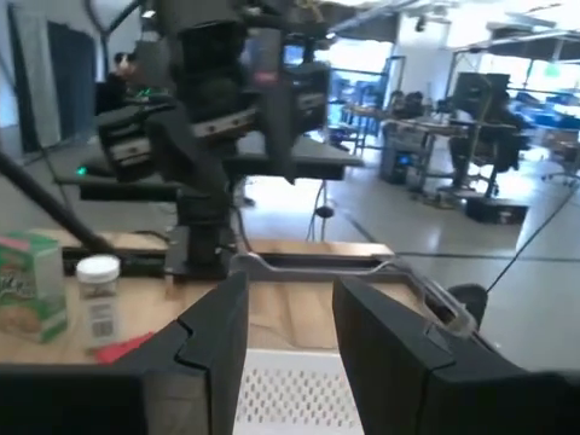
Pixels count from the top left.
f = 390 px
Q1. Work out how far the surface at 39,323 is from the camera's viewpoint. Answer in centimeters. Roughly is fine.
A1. 43 centimetres

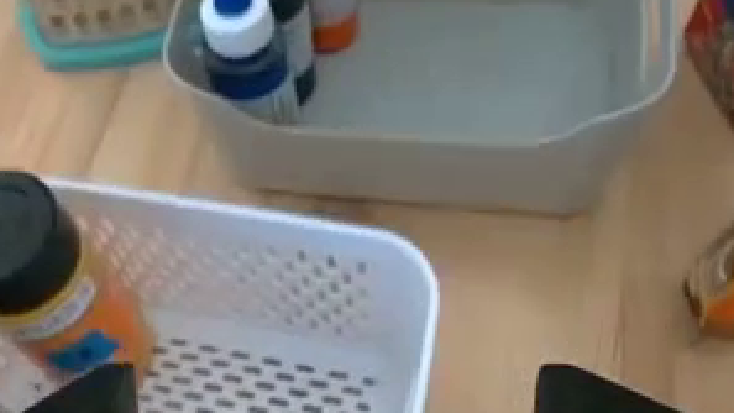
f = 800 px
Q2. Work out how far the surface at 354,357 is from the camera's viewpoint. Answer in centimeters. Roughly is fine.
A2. 33 centimetres

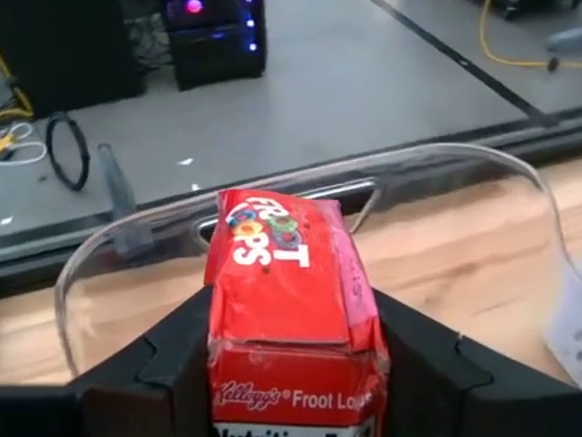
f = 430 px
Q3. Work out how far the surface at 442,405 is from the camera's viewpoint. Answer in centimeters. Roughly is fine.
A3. 7 centimetres

